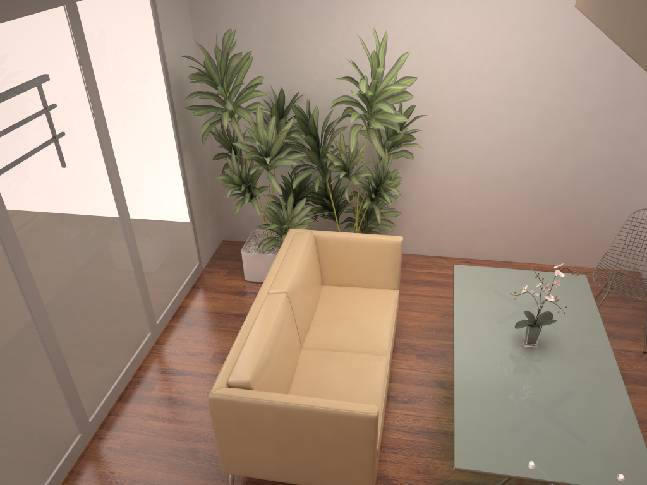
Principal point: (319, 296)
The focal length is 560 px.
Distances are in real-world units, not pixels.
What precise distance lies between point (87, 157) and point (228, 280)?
6.54 ft

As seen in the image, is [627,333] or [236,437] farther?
[627,333]

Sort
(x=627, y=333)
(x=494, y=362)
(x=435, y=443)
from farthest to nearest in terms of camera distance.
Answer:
1. (x=627, y=333)
2. (x=435, y=443)
3. (x=494, y=362)

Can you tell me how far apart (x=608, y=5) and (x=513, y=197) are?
4127 millimetres

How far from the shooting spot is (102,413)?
3.71 meters

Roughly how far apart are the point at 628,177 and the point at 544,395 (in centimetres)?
251

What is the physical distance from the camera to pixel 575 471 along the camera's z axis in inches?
105

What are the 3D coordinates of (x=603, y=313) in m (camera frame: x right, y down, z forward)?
(2.32, 0.14, 4.56)

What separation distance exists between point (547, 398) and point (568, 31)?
2.75 meters

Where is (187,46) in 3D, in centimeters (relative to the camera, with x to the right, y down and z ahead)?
(-106, -203, 452)

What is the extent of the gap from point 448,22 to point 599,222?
2.14 m

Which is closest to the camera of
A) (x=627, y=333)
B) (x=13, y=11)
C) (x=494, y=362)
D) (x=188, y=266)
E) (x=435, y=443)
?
(x=13, y=11)

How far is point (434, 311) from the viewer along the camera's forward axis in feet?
15.2

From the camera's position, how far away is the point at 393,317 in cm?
392

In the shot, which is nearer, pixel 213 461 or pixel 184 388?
pixel 213 461

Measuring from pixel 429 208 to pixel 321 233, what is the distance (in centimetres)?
140

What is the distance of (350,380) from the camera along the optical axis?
3396mm

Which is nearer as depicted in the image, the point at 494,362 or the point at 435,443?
the point at 494,362

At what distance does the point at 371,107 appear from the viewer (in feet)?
12.8

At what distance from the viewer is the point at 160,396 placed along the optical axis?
12.9 ft

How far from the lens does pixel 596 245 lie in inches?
196

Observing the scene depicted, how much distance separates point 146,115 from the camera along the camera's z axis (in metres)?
3.96

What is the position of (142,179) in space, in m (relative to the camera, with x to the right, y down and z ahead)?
(-1.26, -0.84, 3.97)
